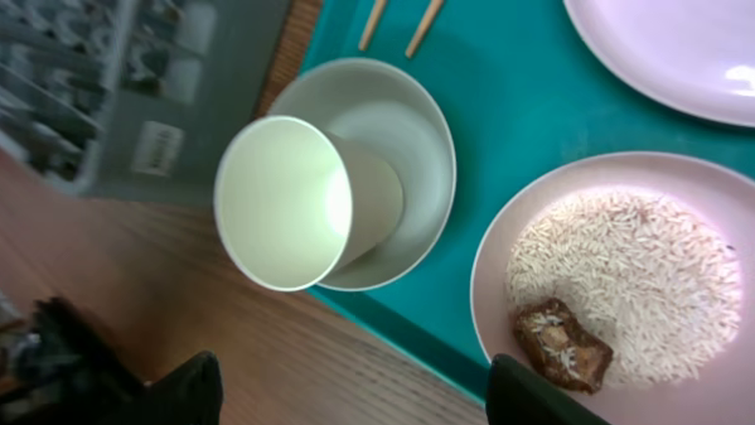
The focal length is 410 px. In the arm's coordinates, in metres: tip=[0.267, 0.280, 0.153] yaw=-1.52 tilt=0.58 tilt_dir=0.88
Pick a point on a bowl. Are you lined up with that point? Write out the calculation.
Bowl: at (692, 415)
Spot straight below the gripper: (471, 276)
Error right in the image ≈ 0.094 m
Error up in the image ≈ -0.046 m
Image right, in the arm's axes = (cos(yaw), sin(yaw)) = (cos(-1.52), sin(-1.52)) = (0.051, -0.999)
Image up, in the arm's axes = (-sin(yaw), cos(yaw)) = (0.999, 0.051)
Move = error right × image right + error up × image up = 0.094 × (0.051, -0.999) + (-0.046) × (0.999, 0.051) = (-0.041, -0.096) m
New position = tip + move = (0.267, 0.280) + (-0.041, -0.096) = (0.226, 0.184) m
Length of the move = √((-0.041)² + (-0.096)²) = 0.104 m
Lined up (within 0.02 m)? 0.104 ≥ 0.02, so no
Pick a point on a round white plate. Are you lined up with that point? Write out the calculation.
Round white plate: at (676, 46)
Spot straight below the gripper: (471, 276)
Error right in the image ≈ 0.089 m
Error up in the image ≈ 0.111 m
Image right, in the arm's axes = (cos(yaw), sin(yaw)) = (cos(-1.52), sin(-1.52)) = (0.051, -0.999)
Image up, in the arm's axes = (-sin(yaw), cos(yaw)) = (0.999, 0.051)
Move = error right × image right + error up × image up = 0.089 × (0.051, -0.999) + 0.111 × (0.999, 0.051) = (0.115, -0.083) m
New position = tip + move = (0.267, 0.280) + (0.115, -0.083) = (0.382, 0.197) m
Length of the move = √(0.115² + (-0.083)²) = 0.142 m
Lined up (within 0.02 m)? 0.142 ≥ 0.02, so no
